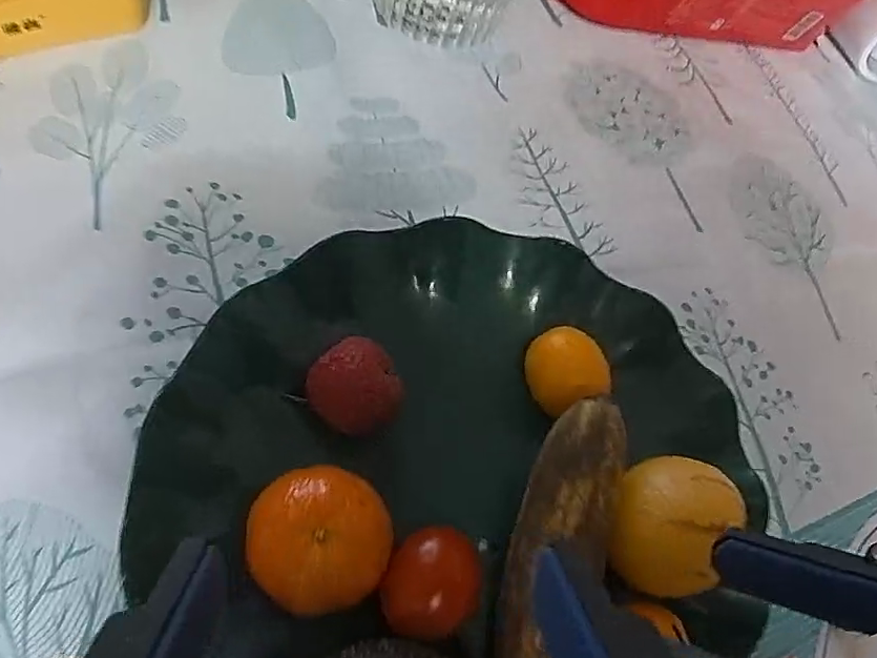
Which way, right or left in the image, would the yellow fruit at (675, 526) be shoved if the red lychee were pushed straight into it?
right
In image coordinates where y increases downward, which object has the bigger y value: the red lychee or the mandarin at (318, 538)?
the mandarin
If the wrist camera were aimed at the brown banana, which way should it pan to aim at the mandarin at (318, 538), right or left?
left
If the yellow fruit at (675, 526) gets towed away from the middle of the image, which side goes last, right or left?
left
